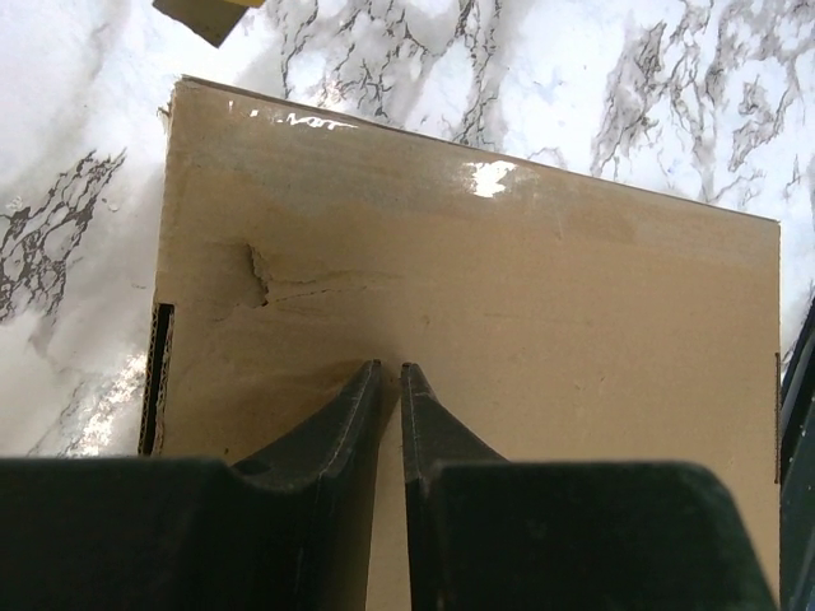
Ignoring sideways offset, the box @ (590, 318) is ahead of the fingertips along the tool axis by 3.5 centimetres.
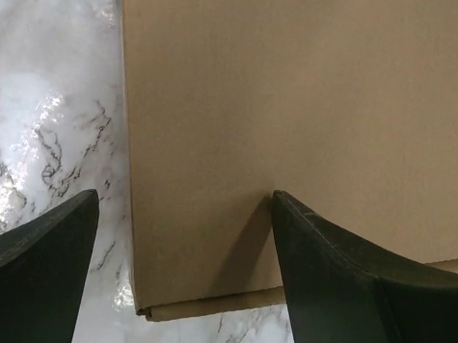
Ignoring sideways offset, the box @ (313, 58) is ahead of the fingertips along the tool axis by 4.3 centimetres.
